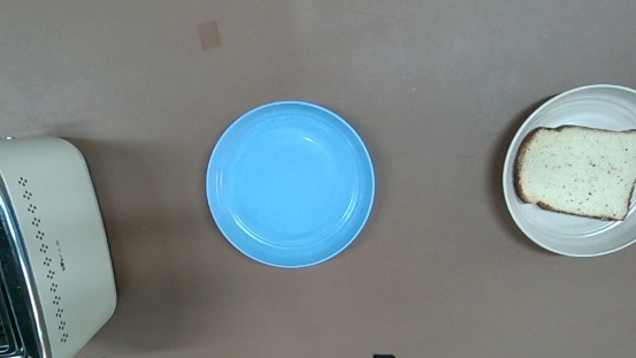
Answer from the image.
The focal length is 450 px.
- true width of the blue plate @ column 289, row 172 (meters): 0.198
- distant one of the blue plate @ column 289, row 172, the toaster @ column 4, row 210: blue plate
